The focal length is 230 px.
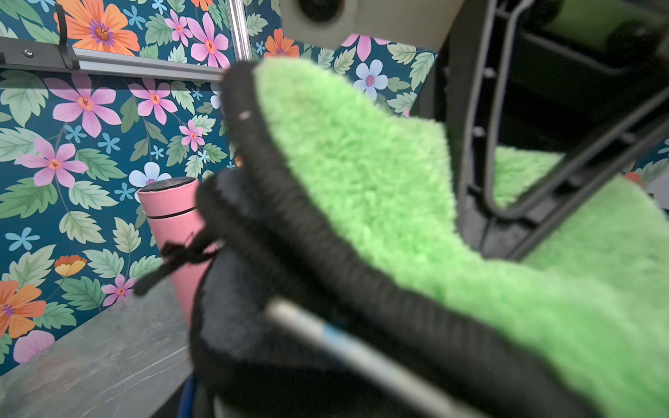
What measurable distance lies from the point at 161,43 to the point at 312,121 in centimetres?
65.1

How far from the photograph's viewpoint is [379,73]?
1.923 ft

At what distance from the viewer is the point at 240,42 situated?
0.666 m

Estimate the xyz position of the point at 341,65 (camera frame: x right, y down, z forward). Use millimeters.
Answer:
(48, -355, 612)

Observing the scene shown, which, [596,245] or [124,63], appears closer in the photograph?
[596,245]

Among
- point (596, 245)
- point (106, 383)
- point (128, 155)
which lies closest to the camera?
point (596, 245)

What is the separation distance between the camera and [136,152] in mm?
482

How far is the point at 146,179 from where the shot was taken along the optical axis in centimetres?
50.2

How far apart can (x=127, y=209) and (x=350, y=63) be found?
59.9 cm

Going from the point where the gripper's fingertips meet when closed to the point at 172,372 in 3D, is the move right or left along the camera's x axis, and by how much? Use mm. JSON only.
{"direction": "left", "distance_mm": 199}

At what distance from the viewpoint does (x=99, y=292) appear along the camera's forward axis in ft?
1.446

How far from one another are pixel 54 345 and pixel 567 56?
0.628 m

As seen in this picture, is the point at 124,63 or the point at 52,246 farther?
the point at 124,63

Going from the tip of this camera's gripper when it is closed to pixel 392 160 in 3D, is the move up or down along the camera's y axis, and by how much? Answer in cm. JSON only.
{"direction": "up", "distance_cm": 6.1}

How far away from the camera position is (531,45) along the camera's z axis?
0.224 ft

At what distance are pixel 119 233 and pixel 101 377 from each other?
0.252 meters

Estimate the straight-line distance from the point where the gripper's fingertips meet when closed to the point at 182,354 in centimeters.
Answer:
34.0

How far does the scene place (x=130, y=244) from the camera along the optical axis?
48.3 centimetres

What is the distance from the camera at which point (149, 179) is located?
508mm

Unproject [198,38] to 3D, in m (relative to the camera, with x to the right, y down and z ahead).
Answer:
(-0.308, -0.396, 0.575)

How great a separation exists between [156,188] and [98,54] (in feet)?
1.032

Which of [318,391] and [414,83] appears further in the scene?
[414,83]

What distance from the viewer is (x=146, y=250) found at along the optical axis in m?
0.509

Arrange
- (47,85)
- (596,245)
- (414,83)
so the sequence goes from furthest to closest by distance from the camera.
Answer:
(414,83)
(47,85)
(596,245)

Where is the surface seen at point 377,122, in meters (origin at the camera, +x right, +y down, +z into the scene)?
(0.012, -0.018, 0.052)

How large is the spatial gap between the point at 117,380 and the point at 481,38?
47.0 centimetres

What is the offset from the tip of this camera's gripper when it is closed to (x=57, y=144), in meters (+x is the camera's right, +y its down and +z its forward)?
(-0.434, -0.152, 0.285)
